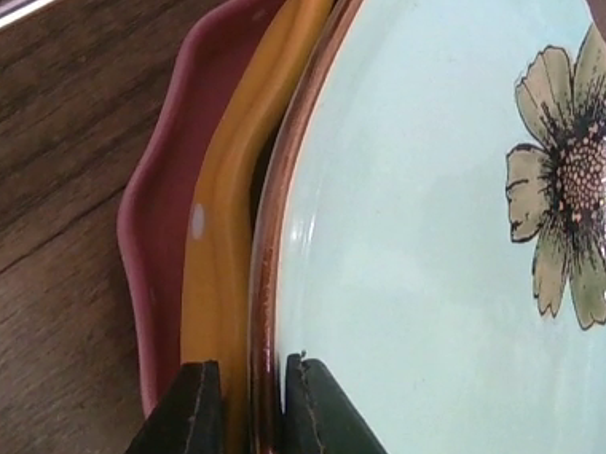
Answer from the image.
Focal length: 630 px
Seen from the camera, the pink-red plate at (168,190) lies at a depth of 17 centimetres.
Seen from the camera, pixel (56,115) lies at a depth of 16 centimetres.
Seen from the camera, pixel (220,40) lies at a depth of 18 centimetres.
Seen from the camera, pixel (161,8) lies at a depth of 17 centimetres.
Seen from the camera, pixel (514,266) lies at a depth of 19 centimetres.
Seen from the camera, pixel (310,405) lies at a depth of 8 centimetres.
